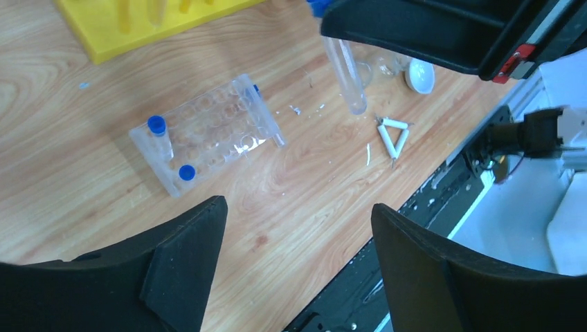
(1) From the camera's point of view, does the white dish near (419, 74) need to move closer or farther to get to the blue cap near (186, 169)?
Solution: Closer.
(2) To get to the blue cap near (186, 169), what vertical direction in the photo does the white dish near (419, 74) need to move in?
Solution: Down.
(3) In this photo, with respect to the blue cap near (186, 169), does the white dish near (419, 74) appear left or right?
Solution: Right.
